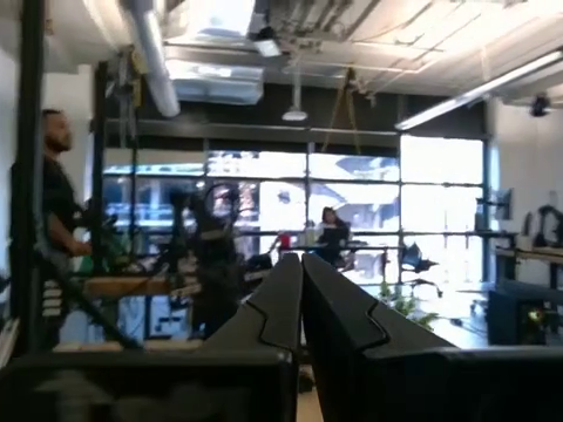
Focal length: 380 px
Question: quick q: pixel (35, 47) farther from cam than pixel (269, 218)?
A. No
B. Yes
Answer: A.

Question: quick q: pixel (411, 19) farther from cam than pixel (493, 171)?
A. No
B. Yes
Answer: A.

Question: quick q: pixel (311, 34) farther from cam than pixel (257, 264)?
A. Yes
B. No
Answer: A.

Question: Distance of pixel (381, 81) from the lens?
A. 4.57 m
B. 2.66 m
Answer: A.

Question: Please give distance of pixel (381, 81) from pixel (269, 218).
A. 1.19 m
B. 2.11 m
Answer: B.

